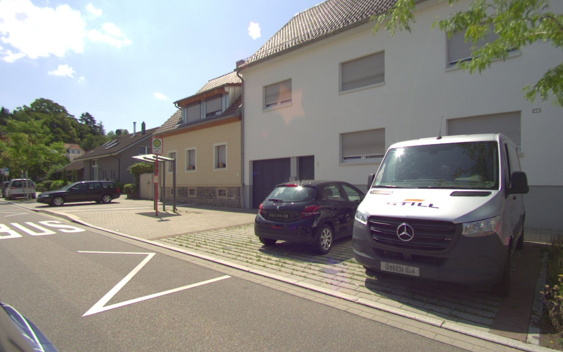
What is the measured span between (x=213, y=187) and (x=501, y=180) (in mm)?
15942

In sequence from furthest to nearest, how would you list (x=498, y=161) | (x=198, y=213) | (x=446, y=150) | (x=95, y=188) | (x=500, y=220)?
1. (x=95, y=188)
2. (x=198, y=213)
3. (x=446, y=150)
4. (x=498, y=161)
5. (x=500, y=220)

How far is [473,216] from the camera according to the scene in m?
3.80

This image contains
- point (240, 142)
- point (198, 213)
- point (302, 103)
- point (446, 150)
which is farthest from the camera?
point (240, 142)

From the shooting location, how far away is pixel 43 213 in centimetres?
1206

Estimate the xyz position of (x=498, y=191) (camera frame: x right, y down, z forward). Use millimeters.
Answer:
(2650, 179, 3835)

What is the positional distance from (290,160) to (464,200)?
1101 centimetres

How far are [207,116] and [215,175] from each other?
344 cm

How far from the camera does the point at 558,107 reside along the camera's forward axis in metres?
8.45

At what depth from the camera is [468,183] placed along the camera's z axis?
4.03 m

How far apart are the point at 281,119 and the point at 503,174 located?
37.7 ft

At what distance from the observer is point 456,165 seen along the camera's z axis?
18.5 ft

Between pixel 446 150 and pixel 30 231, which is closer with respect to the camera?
pixel 446 150

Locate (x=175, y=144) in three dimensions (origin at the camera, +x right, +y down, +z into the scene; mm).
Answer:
(-7314, -2142, 21160)

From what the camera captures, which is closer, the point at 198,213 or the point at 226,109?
the point at 198,213

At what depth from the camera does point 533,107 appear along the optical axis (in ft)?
28.8

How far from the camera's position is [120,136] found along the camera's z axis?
40040 millimetres

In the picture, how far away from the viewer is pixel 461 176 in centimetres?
421

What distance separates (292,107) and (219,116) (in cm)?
515

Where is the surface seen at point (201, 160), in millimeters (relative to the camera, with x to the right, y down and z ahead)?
(-4991, -914, 19134)

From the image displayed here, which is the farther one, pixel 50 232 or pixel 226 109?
pixel 226 109

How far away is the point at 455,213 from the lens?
12.1 ft

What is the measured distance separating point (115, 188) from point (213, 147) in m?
8.18
